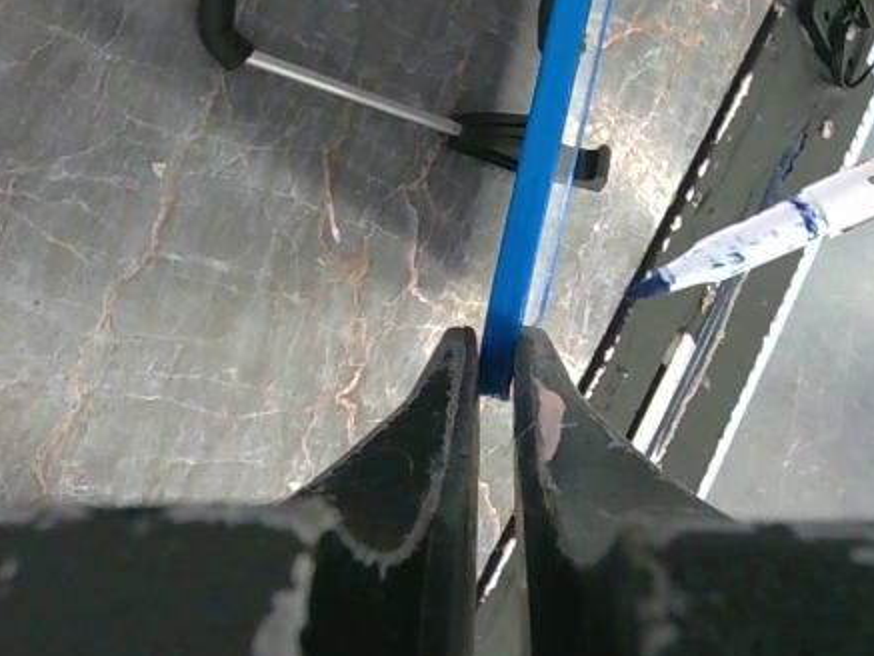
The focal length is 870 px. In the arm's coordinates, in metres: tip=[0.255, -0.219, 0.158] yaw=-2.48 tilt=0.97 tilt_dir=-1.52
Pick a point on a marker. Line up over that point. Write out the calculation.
Marker: pixel (873, 187)
Going straight down, the gripper lands at: (181, 249)
Offset right in the image ≈ 0.049 m
Offset up in the image ≈ 0.028 m
Image right, in the arm's axes = (cos(yaw), sin(yaw)) = (cos(-2.48), sin(-2.48)) = (-0.789, -0.614)
Image up, in the arm's axes = (-sin(yaw), cos(yaw)) = (0.614, -0.789)
Move = offset right * image right + offset up * image up = 0.049 * (-0.789, -0.614) + 0.028 * (0.614, -0.789) = (-0.021, -0.052) m
New position = tip + move = (0.255, -0.219) + (-0.021, -0.052) = (0.234, -0.271) m
Distance to move = sqrt((-0.021)^2 + (-0.052)^2) = 0.056 m
Lined up before the move (within 0.02 m)? 0.056 >= 0.02, so no
